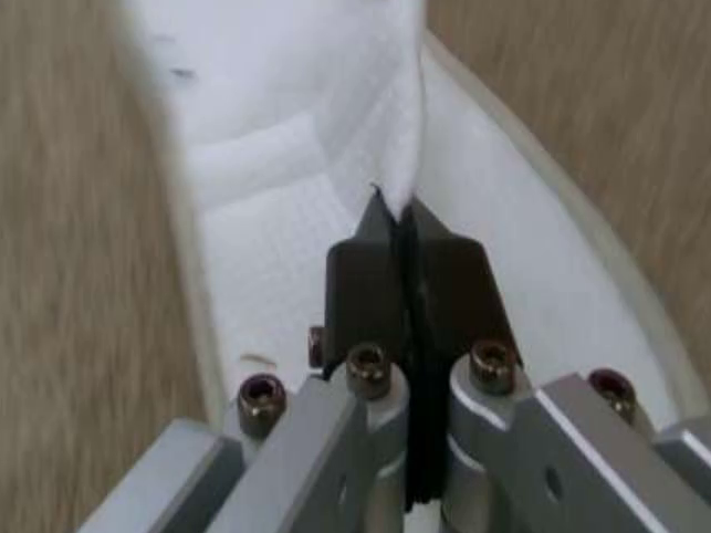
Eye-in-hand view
Operator: How much more distant from the viewpoint is point column 56, row 273 than point column 393, row 478?
(a) 13.3 centimeters
(b) 2.8 centimeters
(c) 4.7 centimeters
(d) 7.9 centimeters
Robot: d
Operator: From the camera's point of view, which is nearer: point column 9, row 514 or point column 204, row 16?
(a) point column 204, row 16
(b) point column 9, row 514
Robot: b
Operator: Work out whether point column 12, row 16 or point column 683, row 301 is the more distant one.
(a) point column 12, row 16
(b) point column 683, row 301
Robot: a
